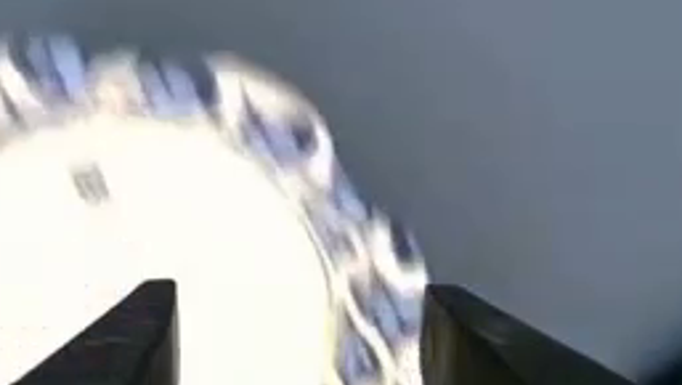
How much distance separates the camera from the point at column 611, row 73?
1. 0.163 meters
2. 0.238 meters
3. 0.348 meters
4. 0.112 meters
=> 2.
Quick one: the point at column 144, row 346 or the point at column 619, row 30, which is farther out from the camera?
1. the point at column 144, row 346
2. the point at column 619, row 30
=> 2.
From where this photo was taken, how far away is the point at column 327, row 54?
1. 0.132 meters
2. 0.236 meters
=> 2.
